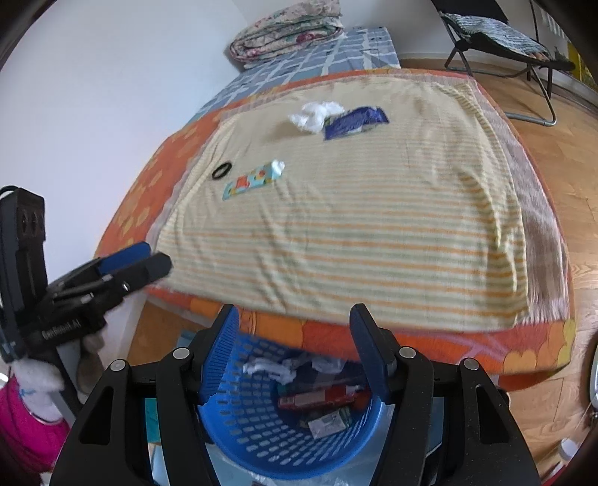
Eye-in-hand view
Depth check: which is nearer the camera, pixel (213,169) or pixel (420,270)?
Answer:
Pixel (420,270)
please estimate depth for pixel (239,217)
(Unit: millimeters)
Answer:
Roughly 301 mm
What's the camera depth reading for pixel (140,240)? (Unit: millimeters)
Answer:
Roughly 442 mm
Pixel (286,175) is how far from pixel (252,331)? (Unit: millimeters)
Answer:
Roughly 208 mm
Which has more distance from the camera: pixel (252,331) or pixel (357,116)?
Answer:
Pixel (357,116)
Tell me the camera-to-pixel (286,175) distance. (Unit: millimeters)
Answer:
Roughly 309 mm
